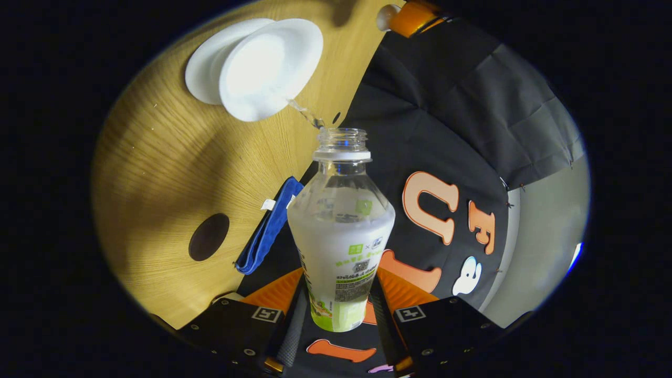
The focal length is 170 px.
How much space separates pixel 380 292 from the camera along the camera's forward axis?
0.091m

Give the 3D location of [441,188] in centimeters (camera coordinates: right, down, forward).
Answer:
(42.6, -2.4, 60.3)

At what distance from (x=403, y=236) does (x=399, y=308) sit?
496 millimetres

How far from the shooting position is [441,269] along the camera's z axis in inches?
19.50

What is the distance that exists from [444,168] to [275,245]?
75.0 centimetres

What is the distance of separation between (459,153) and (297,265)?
0.838 meters

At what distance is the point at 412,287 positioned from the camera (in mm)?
89

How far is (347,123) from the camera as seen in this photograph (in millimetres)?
621

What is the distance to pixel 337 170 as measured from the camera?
8.0 centimetres

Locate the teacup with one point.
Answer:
(270, 69)

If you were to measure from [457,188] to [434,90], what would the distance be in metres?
0.521

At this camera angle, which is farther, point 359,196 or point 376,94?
point 376,94

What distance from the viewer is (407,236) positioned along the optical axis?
51.8cm

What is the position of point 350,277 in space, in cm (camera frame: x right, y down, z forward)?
(0.7, 5.1, 7.9)

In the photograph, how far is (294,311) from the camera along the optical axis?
69 mm

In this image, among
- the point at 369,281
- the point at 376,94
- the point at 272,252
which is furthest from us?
the point at 376,94

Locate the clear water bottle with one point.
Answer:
(340, 231)

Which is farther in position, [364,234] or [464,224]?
[464,224]

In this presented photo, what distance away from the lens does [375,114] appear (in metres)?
0.585

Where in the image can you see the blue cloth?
[268,231]

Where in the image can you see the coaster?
[208,237]
